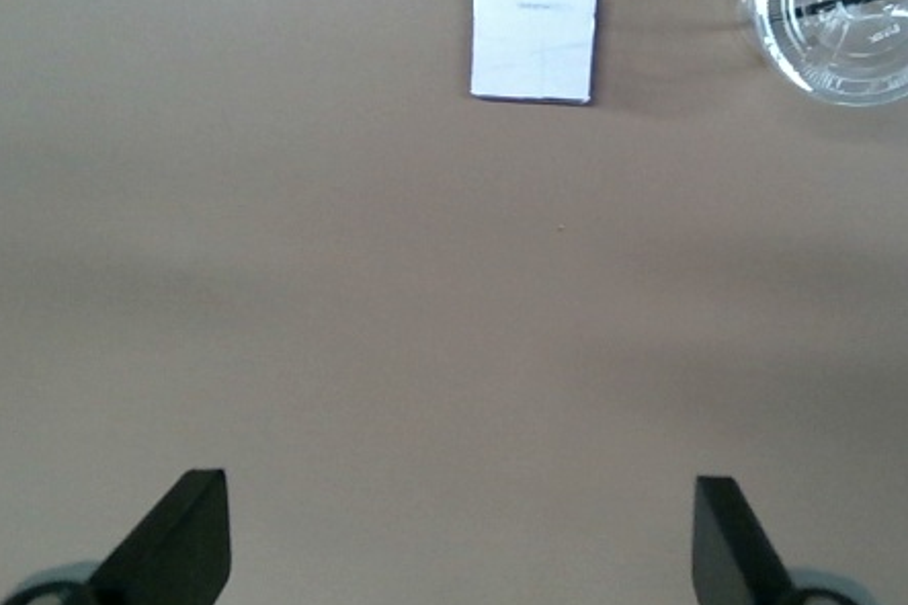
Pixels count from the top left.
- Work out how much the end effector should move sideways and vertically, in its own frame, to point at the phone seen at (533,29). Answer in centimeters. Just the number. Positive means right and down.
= [+2.2, -13.1]
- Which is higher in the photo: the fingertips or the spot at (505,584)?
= the fingertips
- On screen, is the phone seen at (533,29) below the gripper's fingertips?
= no
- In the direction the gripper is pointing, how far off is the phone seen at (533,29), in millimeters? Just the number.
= 354
